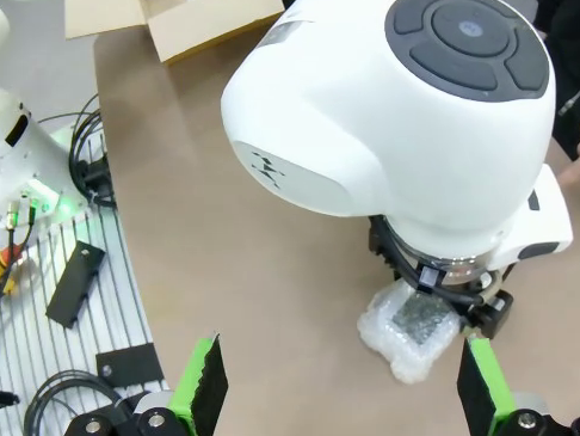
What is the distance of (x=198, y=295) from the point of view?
1.649ft

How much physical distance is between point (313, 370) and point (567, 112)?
22.02 inches

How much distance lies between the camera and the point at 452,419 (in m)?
0.399

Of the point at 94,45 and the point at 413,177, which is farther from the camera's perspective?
the point at 94,45

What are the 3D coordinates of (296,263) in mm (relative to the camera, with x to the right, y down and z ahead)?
(7, 53, 503)

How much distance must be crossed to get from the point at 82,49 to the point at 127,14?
1.935 metres

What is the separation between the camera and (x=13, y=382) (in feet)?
2.072

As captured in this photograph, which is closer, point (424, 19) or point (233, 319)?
point (424, 19)

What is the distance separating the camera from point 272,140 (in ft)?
0.651

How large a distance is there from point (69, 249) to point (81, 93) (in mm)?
1579

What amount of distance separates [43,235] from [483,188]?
0.805 m

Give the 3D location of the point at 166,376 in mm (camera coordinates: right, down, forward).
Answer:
(-145, 182, 464)

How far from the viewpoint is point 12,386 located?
0.629 metres

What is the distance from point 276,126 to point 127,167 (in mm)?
470

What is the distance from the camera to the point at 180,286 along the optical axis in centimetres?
51.1

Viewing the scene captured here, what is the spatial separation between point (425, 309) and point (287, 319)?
0.155m

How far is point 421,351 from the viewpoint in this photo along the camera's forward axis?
0.389 metres

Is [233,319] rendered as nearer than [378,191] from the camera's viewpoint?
No

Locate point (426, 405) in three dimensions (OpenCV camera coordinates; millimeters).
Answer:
(142, 199, 411)

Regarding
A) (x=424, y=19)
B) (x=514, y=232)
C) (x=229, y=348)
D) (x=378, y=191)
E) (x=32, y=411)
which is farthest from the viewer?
(x=32, y=411)

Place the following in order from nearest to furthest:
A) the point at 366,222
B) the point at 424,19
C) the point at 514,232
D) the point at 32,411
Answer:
the point at 424,19 → the point at 514,232 → the point at 366,222 → the point at 32,411

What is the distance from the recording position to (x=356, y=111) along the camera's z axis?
0.175 m

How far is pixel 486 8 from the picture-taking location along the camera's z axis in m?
0.151
